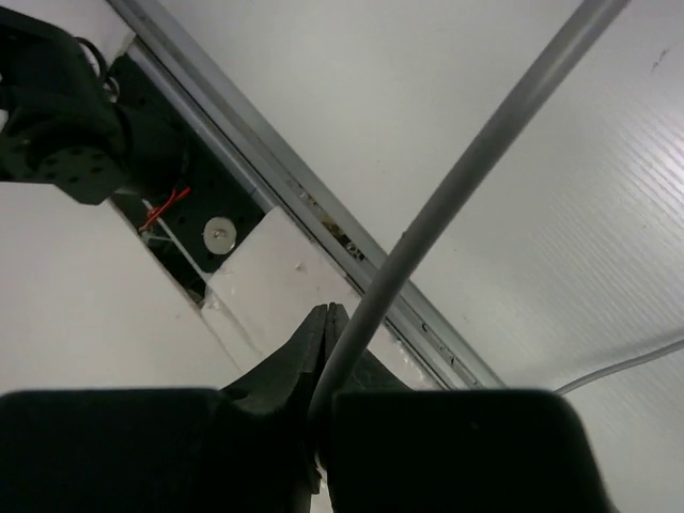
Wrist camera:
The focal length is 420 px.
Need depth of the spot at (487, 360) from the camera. 10.4 inches.
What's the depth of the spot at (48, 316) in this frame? 16.4 inches.
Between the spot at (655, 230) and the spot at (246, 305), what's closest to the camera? The spot at (655, 230).
